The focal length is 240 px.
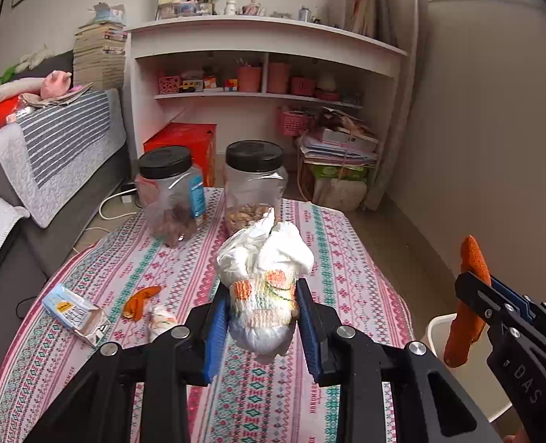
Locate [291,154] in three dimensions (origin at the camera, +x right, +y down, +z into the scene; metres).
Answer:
(0.102, -0.369, 1.284)

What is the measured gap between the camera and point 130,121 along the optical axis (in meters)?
1.00

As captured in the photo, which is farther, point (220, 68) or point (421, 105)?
point (220, 68)

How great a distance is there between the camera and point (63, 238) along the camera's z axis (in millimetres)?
587

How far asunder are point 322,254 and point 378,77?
901mm

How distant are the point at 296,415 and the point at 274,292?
221 millimetres

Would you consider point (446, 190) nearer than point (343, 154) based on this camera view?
Yes

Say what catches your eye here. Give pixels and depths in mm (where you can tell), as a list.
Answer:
- peel scrap (141, 300): 293 mm
- small crumpled wad (162, 321): 263 mm
- grey sofa (53, 145)
- torn small carton (72, 313): 232 mm
- patterned tablecloth (268, 399): 222 mm
- crumpled white wad (264, 251): 105 mm

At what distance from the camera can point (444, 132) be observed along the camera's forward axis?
682 mm

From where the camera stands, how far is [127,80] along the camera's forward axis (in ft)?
2.88

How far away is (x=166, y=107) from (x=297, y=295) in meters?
1.18

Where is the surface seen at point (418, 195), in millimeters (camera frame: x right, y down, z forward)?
(604, -112, 863)

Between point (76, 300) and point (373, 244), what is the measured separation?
3.083ft

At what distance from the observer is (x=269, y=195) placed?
0.40m

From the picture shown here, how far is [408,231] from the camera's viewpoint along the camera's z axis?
90.7 cm

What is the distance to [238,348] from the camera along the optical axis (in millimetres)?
275

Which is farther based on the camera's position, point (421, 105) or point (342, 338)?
point (421, 105)

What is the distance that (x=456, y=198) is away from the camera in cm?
65.8
